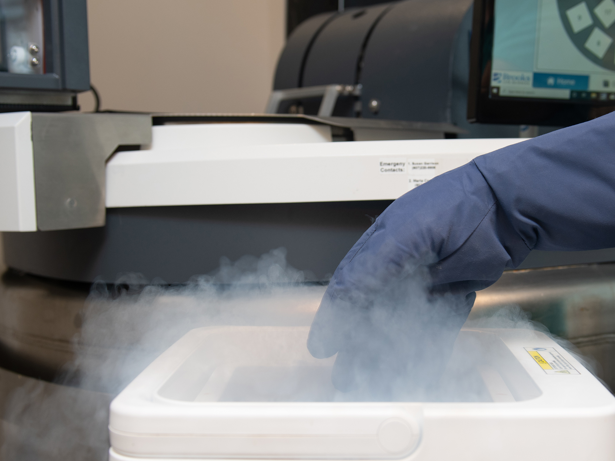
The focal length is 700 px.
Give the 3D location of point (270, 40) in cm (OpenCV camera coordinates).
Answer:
(-9, -47, 176)

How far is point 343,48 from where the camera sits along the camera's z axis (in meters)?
1.12

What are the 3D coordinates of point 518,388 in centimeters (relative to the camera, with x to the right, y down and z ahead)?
(13, 10, 42)

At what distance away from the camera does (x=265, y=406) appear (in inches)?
14.7

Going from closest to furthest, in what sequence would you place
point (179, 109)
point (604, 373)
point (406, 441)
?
point (406, 441) → point (604, 373) → point (179, 109)

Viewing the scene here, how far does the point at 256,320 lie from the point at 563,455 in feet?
0.97

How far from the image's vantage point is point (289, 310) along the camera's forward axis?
22.9 inches

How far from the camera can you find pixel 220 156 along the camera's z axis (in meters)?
0.57

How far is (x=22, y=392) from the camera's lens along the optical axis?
67 cm

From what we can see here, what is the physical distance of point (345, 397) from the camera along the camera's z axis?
48 cm

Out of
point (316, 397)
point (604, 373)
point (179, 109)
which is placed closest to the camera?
point (316, 397)

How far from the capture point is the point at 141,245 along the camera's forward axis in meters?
0.61

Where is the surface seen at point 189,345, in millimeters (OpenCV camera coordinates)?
(-82, 82, 507)

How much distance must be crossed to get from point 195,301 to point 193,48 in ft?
3.68

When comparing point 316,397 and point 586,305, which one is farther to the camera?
point 586,305

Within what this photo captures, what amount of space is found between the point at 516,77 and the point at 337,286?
0.42 metres

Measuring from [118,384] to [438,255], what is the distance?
30cm

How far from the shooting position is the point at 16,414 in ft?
2.22

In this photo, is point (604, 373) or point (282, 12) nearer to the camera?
point (604, 373)

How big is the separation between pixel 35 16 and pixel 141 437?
17.3 inches

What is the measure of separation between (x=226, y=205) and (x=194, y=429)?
0.81 ft

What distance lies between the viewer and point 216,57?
65.5 inches
